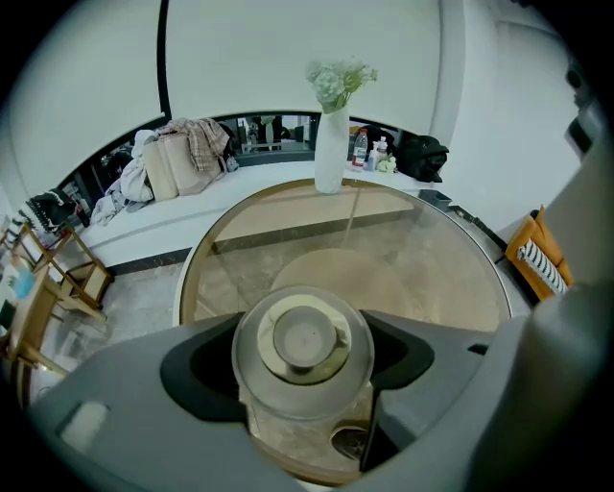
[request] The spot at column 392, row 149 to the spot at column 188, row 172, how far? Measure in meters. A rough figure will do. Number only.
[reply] 1.28
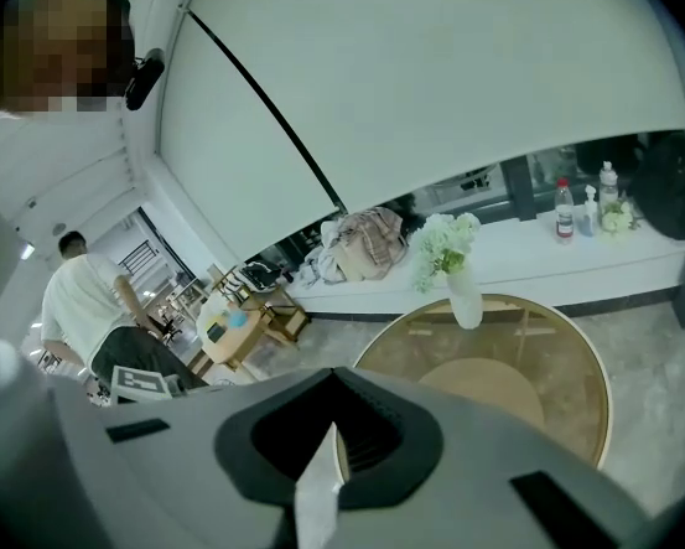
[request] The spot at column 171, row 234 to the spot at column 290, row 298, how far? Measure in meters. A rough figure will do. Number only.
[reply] 2.75
